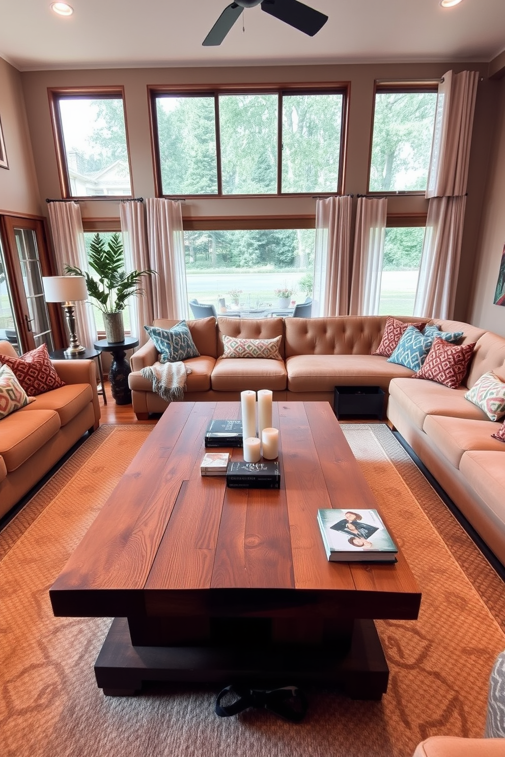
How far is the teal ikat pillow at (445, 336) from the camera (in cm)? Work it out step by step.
Edges: (422, 330), (461, 339)
True span ≈ 33.3 cm
Span in the image = √((461 − 422)² + (339 − 330)²) = 40 px
Focal length ≈ 390 px
Distance from the camera = focal length × true span / span in the image = 390 × 33.3 / 40 = 324.7 cm
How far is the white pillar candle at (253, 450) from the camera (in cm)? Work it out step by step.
Edges: (252, 437), (252, 463)
True span ≈ 12.1 cm
Span in the image = 463 − 437 = 26 px
Distance from the camera = focal length × true span / span in the image = 390 × 12.1 / 26 = 181.5 cm
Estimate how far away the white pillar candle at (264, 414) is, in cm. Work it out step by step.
Edges: (261, 389), (261, 438)
True span ≈ 23.5 cm
Span in the image = 438 − 389 = 49 px
Distance from the camera = focal length × true span / span in the image = 390 × 23.5 / 49 = 187.0 cm
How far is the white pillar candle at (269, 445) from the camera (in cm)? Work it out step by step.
Edges: (270, 427), (270, 460)
True span ≈ 15.4 cm
Span in the image = 460 − 427 = 33 px
Distance from the camera = focal length × true span / span in the image = 390 × 15.4 / 33 = 182.0 cm
